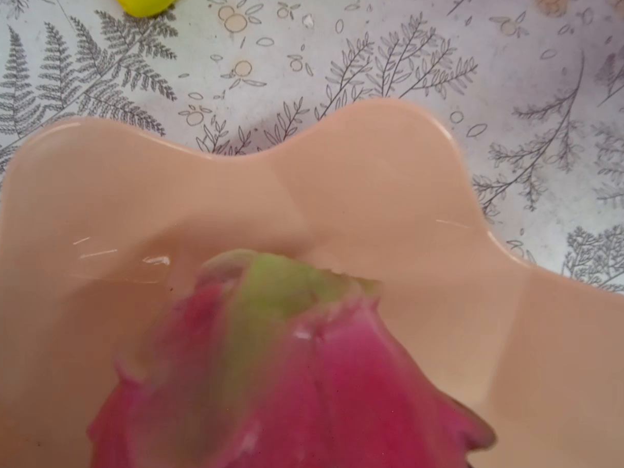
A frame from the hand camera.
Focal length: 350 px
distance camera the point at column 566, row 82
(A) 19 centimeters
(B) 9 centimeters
(A) 19 centimeters
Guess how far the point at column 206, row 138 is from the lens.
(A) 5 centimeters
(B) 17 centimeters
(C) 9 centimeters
(B) 17 centimeters
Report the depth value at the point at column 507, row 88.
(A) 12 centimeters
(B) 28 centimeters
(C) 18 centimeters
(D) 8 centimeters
(C) 18 centimeters
